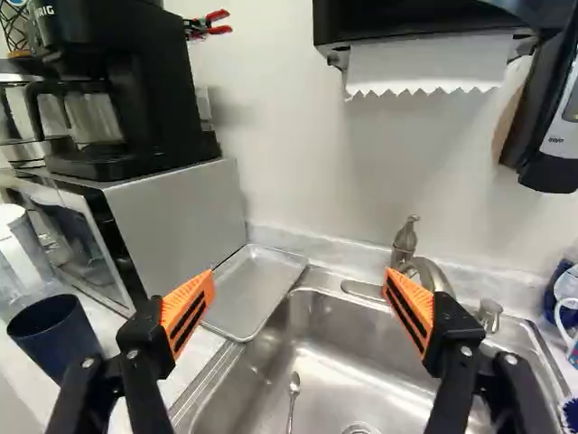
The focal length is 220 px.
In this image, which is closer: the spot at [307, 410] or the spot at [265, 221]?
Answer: the spot at [307, 410]
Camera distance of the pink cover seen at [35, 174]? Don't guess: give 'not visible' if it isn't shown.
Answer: not visible
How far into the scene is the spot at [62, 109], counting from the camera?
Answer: 18.7 in
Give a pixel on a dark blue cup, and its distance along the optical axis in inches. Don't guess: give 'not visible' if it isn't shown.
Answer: [54, 337], 11.7 in
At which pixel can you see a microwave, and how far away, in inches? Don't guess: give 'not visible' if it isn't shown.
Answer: [181, 212], 19.4 in
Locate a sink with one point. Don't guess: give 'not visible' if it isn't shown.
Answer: [339, 366]
